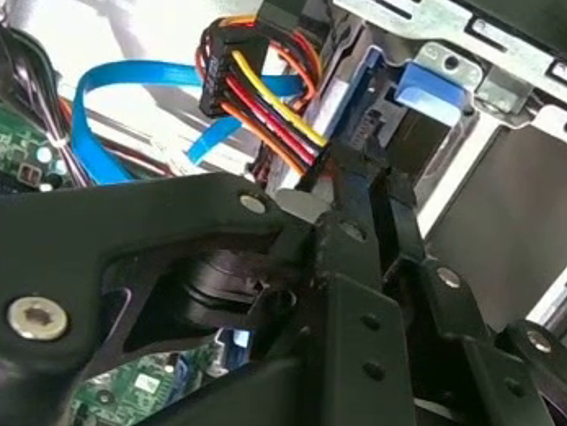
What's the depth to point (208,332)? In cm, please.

Estimated at 11.7 cm.

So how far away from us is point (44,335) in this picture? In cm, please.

7.1 cm.

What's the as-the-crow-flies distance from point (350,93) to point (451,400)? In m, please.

It's about 0.098 m.

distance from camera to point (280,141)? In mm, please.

Close to 174 mm.

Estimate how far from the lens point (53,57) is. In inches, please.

Around 13.0 in.

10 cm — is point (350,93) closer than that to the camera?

no

